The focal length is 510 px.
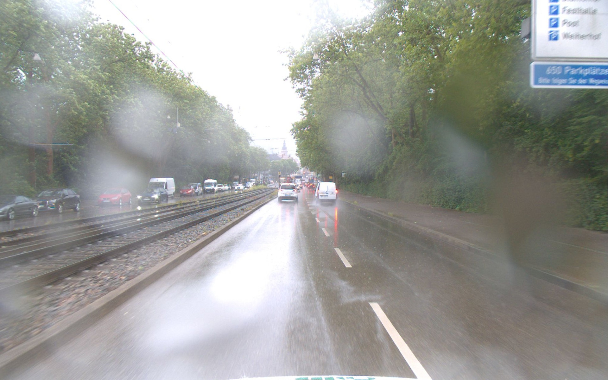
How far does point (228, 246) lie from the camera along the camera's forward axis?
12616 millimetres

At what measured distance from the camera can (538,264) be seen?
9.29 m

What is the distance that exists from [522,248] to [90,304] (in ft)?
29.7

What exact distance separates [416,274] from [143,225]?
1105 cm

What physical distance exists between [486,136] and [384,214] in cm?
647

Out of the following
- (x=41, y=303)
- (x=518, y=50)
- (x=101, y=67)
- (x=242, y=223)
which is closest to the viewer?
(x=41, y=303)

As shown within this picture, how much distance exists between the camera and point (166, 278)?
8198 mm

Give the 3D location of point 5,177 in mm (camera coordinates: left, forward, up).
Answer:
(21830, 36789, 637)

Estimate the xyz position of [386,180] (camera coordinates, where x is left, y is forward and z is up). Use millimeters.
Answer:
(-7619, 50526, 599)

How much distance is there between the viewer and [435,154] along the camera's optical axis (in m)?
32.8

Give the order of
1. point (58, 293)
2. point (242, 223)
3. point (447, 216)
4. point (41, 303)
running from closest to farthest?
point (41, 303) → point (58, 293) → point (242, 223) → point (447, 216)

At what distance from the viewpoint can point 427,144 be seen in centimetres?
3291

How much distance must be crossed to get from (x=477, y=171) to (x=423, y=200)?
9.15 meters

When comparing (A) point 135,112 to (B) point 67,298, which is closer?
(B) point 67,298

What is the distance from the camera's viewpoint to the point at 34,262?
9.60m

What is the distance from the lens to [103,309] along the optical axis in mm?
5893

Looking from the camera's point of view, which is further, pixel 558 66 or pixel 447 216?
pixel 447 216

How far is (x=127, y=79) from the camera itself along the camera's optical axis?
50.2 metres

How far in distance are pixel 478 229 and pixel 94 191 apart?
44719mm

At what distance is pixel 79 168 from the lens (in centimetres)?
4853

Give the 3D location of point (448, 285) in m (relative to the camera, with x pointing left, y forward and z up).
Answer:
(-2.18, 8.02, -1.47)

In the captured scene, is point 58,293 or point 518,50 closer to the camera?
point 58,293

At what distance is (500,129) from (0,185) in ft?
107
